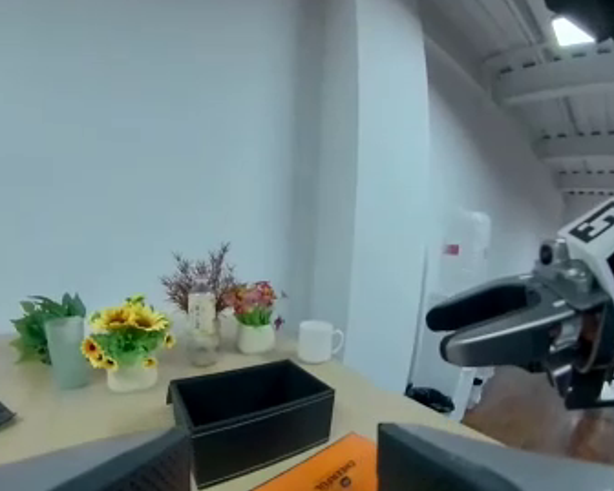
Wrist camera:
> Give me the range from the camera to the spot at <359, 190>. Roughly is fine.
44 in
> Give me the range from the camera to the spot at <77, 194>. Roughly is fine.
30 in
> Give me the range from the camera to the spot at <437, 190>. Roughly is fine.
76 in
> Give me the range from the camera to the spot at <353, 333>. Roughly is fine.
44 in
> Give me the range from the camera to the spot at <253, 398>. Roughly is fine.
16 in
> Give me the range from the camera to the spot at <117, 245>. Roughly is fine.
34 in
